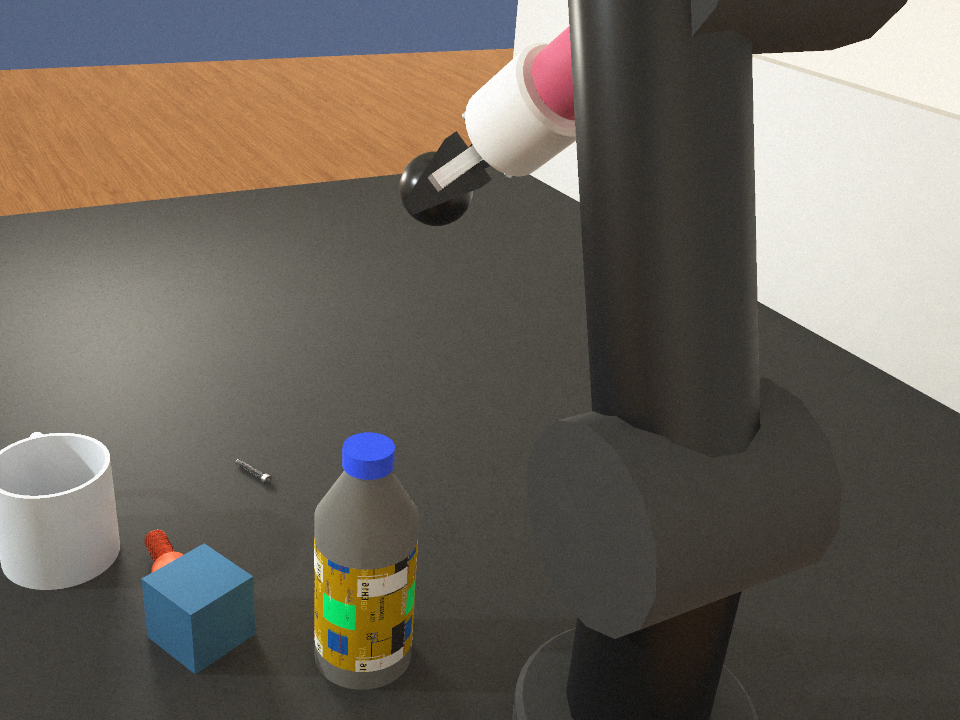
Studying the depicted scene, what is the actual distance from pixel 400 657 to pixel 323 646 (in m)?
0.049

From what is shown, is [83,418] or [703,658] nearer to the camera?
[703,658]

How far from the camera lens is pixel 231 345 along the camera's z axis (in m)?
1.023

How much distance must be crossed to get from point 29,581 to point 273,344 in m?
0.392

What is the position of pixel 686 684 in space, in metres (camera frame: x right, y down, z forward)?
(0.109, 0.171, 0.536)

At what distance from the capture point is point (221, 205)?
54.04 inches

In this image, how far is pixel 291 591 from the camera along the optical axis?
0.710 meters

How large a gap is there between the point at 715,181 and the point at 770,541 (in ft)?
0.572

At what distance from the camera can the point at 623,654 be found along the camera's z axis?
532mm

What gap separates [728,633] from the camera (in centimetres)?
53.7

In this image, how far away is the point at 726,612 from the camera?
523 mm

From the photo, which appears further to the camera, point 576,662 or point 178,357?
point 178,357

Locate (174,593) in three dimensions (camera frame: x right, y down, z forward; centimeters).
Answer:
(-18.9, 14.5, 62.9)

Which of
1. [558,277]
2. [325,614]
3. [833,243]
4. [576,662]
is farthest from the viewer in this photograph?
[558,277]

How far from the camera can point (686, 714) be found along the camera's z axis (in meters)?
0.548

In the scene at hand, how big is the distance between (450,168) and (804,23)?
0.222 meters

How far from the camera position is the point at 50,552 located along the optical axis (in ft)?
2.230
